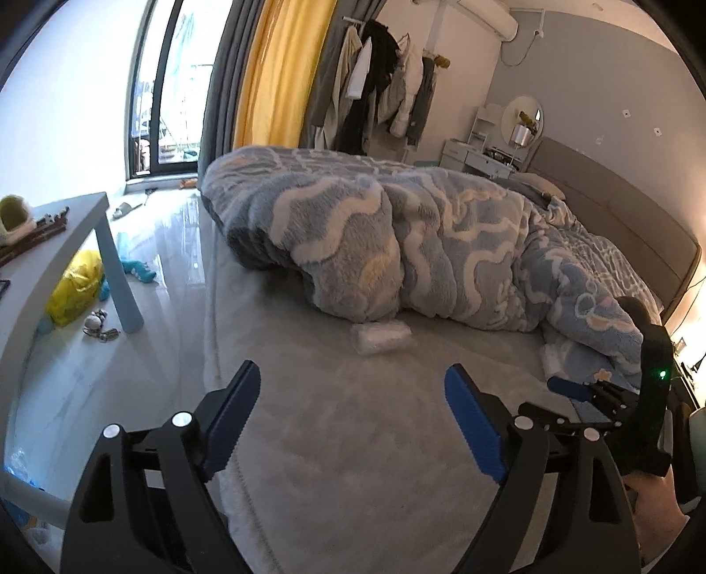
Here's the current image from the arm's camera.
1. Distance of the grey bedsheet @ [353, 442] relative to the surface at [369, 94]? Answer in millimeters.
1806 millimetres
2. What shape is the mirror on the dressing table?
Round
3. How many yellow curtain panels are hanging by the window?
One
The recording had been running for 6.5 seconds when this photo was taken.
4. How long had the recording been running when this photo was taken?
6.5 seconds
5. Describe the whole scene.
This is a bedroom with a large bed covered by a grey sheet and a bunched-up fluffy blanket with a pale wavy pattern. Clothes hang on a rack at the back near the curtains and a dressing table, and a table stands on the shiny floor to the left. Black gripper fingers with blue pads are in the foreground, and another gripper is held by a hand at the right.
